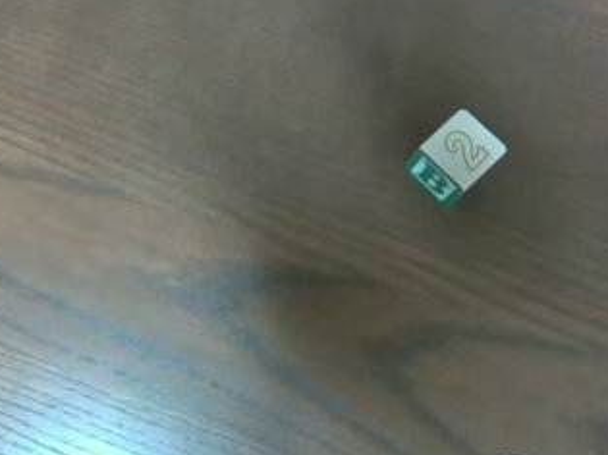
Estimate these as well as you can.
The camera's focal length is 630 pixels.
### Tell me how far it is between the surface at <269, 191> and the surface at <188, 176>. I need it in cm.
Around 4.3 centimeters.

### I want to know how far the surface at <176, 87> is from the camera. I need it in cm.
Around 34.1 centimeters.

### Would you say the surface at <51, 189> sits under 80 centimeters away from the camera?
Yes.

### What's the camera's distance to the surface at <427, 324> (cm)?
Around 32.6 centimeters.

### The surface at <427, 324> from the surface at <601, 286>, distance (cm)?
Around 8.9 centimeters.

